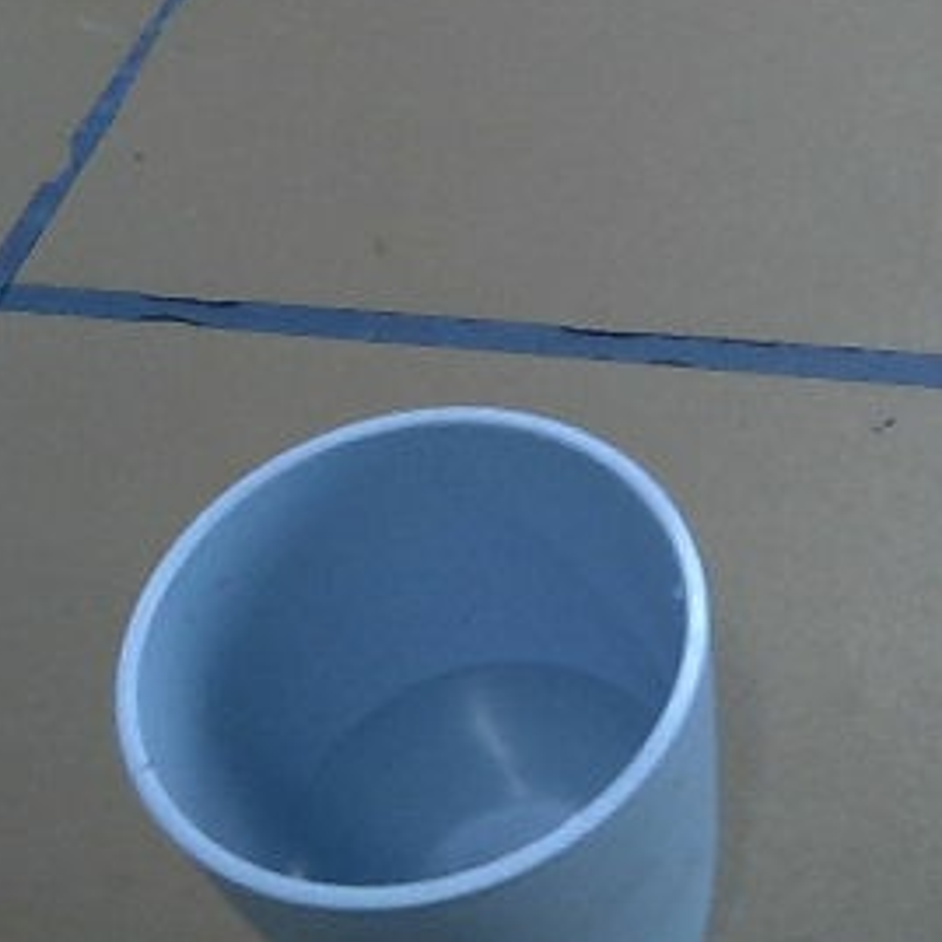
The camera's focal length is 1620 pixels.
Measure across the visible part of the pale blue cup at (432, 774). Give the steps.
Physical size ≈ 7.5 cm
Edges: (267, 940), (683, 524)
Apparent size = √((683 - 267)² + (940 - 524)²) = 588 px
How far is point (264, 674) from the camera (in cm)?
24.9
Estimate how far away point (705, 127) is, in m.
0.426
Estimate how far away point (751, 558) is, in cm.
33.9
